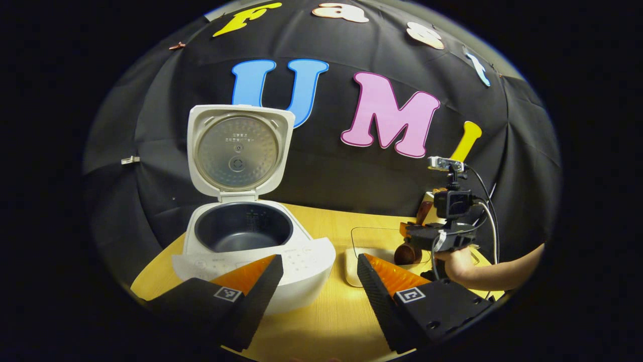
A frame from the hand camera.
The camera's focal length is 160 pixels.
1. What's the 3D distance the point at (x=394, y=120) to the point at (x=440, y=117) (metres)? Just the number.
0.223
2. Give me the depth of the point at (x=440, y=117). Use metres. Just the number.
0.447
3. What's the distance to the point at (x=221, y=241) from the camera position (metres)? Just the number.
0.320
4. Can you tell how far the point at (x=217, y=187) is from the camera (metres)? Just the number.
0.342
